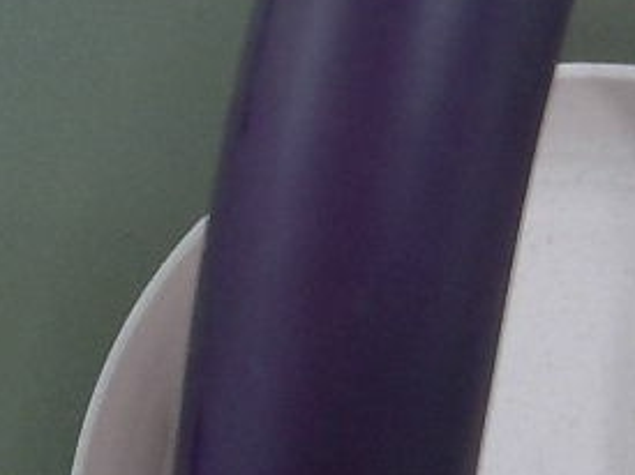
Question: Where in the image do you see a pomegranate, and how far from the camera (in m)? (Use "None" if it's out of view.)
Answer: None

